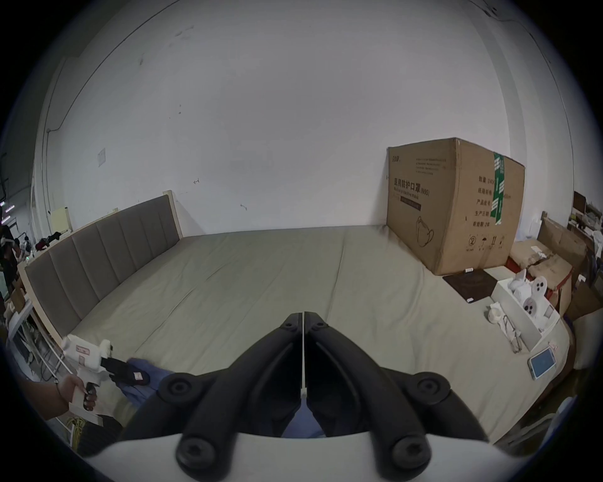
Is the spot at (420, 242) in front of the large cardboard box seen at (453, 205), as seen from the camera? no
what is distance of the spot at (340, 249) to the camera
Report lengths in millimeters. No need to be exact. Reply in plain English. The spot at (340, 249) sits 806 millimeters from the camera.
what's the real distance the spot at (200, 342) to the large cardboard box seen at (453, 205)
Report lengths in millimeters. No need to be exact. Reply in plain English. As the crow flies, the spot at (200, 342) to the large cardboard box seen at (453, 205) is 848 millimeters.
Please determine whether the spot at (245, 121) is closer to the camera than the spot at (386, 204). yes
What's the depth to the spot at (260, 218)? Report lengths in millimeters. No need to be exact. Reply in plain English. The camera depth at the spot at (260, 218) is 1139 millimeters.
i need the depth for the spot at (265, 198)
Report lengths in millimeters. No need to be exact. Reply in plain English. Measured from the camera, the spot at (265, 198) is 1084 millimeters away.
